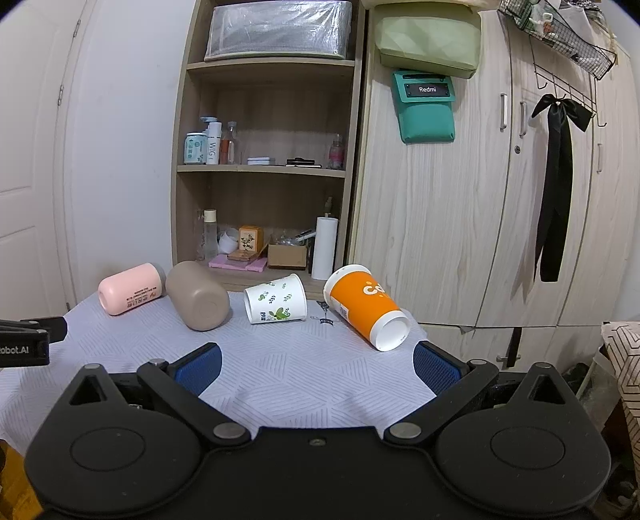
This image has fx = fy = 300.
Is a gripper opening of 10 cm wide enough to fit around the orange glossy cup at (352, 291)? Write 1 for yes and 0 for no. Answer: 1
Horizontally in the photo, is the path from the orange glossy cup at (352, 291) to the taupe matte cup at (199, 299) to the right or to the left? Answer: Left
In the photo, is the white paper cup at (279, 300) further right or further left than the pink bottle? Answer: Right
